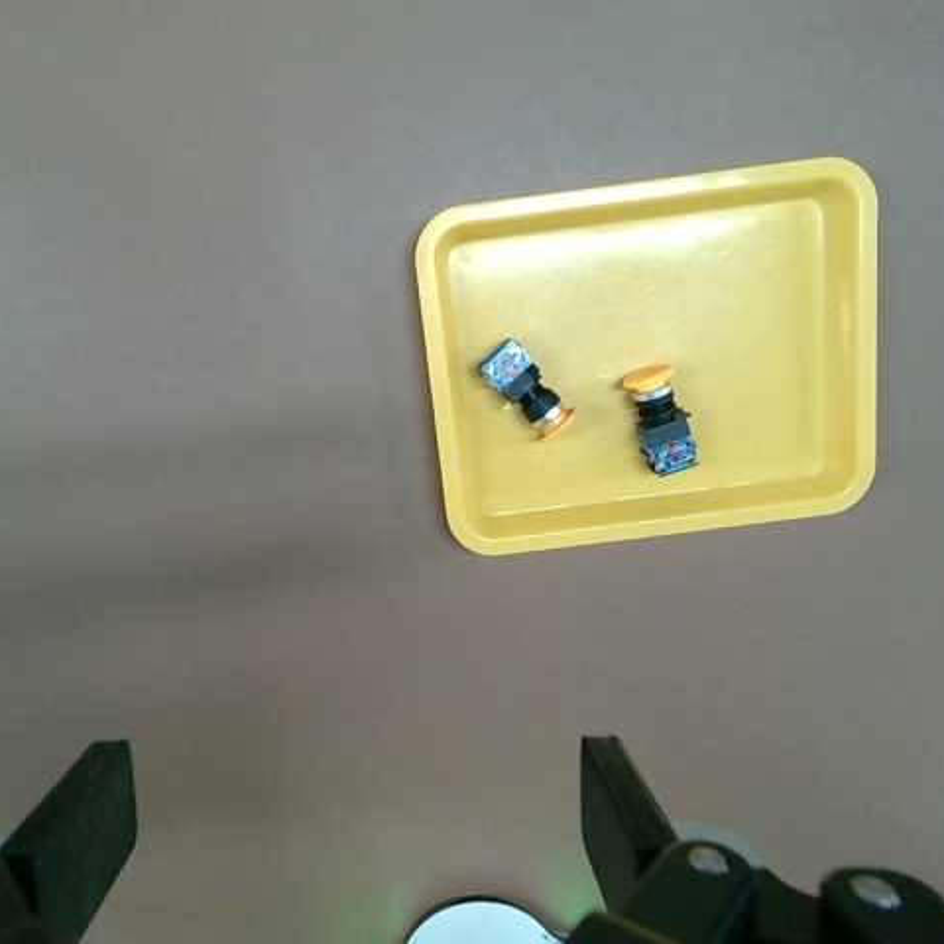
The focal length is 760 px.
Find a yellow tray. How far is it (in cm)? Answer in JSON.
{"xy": [732, 276], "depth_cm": 57.7}
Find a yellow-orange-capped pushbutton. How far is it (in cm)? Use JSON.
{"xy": [649, 378], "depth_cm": 57.4}
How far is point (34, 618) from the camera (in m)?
0.641
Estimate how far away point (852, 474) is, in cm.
58.7
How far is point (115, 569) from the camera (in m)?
0.631
